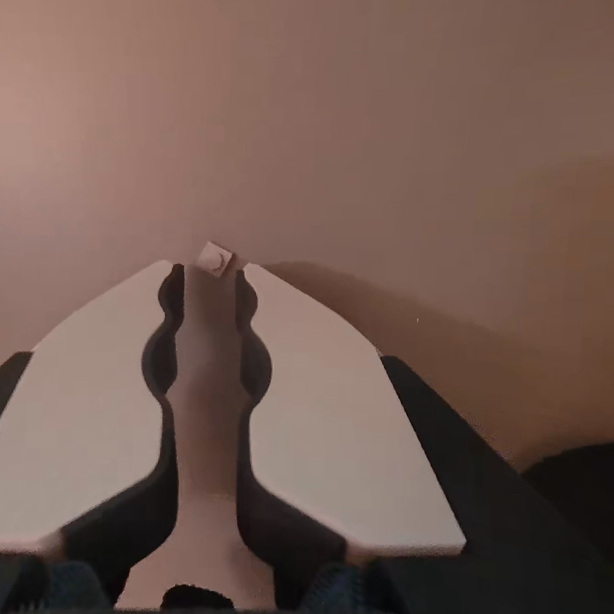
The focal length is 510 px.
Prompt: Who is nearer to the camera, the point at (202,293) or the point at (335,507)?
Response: point at (335,507)

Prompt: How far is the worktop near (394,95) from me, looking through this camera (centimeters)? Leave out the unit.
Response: 14.2

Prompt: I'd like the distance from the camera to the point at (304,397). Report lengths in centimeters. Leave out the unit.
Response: 8.6

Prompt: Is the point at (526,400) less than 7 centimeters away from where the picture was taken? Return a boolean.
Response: False

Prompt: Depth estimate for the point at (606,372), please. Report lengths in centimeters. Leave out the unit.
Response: 16.4

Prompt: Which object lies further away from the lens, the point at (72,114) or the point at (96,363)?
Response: point at (72,114)

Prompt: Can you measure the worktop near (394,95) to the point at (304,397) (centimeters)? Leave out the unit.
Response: 9.3

